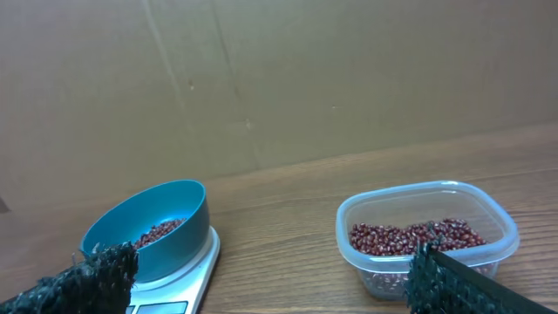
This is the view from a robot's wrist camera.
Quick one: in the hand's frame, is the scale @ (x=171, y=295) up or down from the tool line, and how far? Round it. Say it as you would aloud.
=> down: twenty-three centimetres
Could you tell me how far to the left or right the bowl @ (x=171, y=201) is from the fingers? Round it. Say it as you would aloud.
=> left: seventeen centimetres
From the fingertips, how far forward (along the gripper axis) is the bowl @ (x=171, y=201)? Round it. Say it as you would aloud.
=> thirty-two centimetres
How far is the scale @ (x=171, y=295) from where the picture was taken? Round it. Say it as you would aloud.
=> thirty-five centimetres
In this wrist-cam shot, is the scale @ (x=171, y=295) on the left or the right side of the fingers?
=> left
